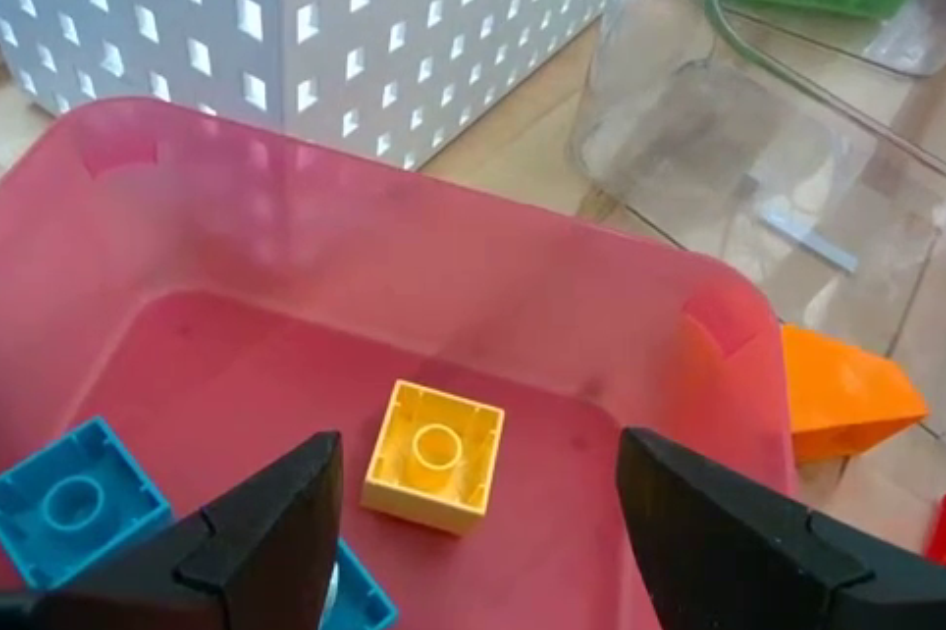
the pink tray @ (619, 320) sideways correction = Right: 0.046 m
gripper approach distance the pink tray @ (619, 320) = 0.083 m
